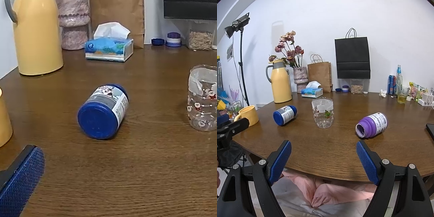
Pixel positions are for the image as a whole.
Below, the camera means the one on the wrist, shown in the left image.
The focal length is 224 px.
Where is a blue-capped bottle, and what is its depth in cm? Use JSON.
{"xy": [102, 111], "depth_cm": 30.6}
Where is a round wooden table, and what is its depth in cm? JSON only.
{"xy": [139, 195], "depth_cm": 23.3}
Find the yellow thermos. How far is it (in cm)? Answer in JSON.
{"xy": [35, 21], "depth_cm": 52.6}
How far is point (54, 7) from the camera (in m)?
0.566
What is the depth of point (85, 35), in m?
0.828
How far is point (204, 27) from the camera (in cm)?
79.4
